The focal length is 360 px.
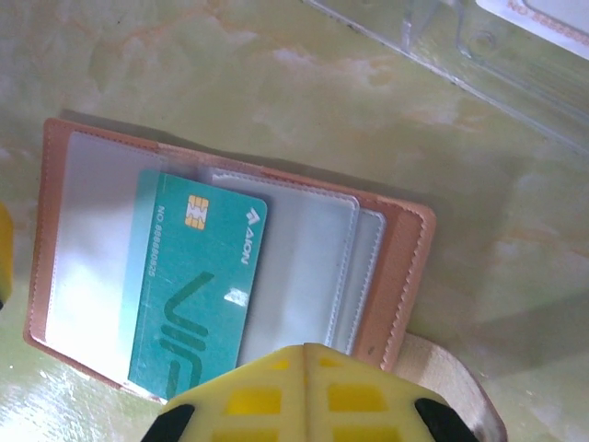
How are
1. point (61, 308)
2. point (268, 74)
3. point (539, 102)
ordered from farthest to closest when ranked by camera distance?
1. point (61, 308)
2. point (268, 74)
3. point (539, 102)

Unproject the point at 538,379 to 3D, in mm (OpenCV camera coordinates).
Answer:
(72, 47, 106)

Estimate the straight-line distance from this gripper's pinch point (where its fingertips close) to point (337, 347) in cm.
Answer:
3.4

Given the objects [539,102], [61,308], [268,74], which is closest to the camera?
[539,102]

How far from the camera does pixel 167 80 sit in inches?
5.43

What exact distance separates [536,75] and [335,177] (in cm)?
6.4

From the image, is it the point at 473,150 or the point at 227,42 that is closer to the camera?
the point at 473,150

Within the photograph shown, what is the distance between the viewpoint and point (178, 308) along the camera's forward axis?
0.14m

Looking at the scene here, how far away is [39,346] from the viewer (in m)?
0.17

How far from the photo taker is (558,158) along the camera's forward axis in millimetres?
100

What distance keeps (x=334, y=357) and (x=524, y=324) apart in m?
0.06

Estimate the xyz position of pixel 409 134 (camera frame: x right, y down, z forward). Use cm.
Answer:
(3.5, -2.7, 11.2)

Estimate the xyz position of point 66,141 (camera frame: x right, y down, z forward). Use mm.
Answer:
(-102, -35, 156)

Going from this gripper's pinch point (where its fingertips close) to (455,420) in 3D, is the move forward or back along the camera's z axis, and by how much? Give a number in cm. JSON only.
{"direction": "back", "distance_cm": 3.6}

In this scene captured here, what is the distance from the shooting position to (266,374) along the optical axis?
75mm

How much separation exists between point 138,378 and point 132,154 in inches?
3.74

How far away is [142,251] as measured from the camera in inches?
5.71

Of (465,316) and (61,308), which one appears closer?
(465,316)

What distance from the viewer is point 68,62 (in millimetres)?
153

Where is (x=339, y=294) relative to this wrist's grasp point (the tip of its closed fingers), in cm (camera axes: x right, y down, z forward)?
(1.3, -1.2, 3.0)

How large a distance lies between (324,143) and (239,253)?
0.162 feet

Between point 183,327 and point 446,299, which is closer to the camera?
point 446,299

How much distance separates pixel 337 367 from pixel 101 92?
0.471 ft

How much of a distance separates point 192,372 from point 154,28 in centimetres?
13.6

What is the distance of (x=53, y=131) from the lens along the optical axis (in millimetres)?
158

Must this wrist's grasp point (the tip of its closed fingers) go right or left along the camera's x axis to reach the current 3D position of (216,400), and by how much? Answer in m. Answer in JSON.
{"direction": "left", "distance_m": 0.016}

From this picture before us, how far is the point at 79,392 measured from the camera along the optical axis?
6.57 inches
